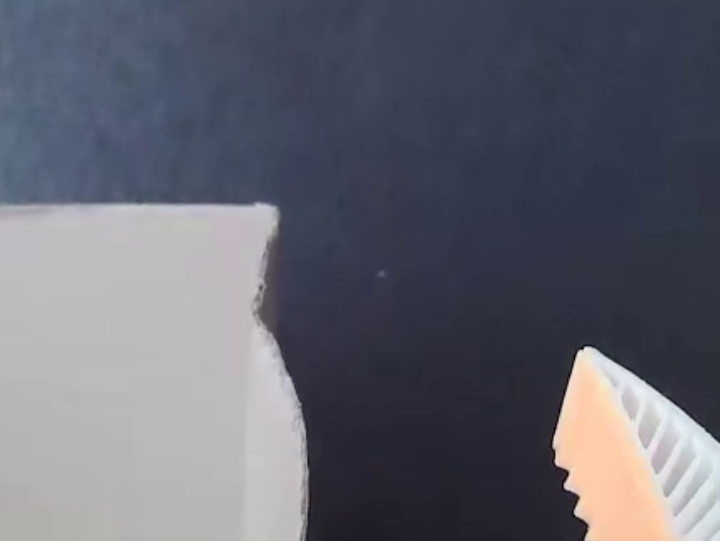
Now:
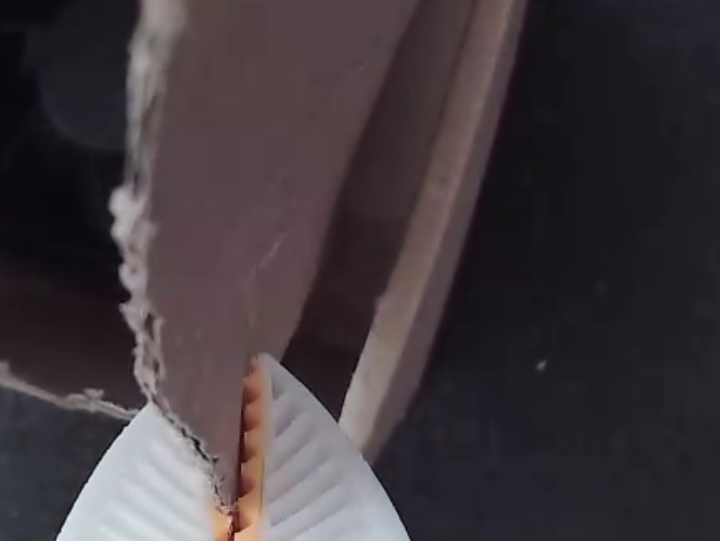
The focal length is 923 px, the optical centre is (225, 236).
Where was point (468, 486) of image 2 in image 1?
out of view
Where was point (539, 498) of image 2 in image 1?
out of view
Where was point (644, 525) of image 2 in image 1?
out of view
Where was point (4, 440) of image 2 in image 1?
out of view
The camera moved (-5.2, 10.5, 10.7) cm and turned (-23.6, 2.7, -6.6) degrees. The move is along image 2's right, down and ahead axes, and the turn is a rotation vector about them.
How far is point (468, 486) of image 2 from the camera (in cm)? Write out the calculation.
Match in image 1: out of view, so can't triangulate
Depth ≈ 22.4 cm
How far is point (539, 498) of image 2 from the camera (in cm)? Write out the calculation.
Match in image 1: out of view, so can't triangulate
Depth ≈ 21.7 cm
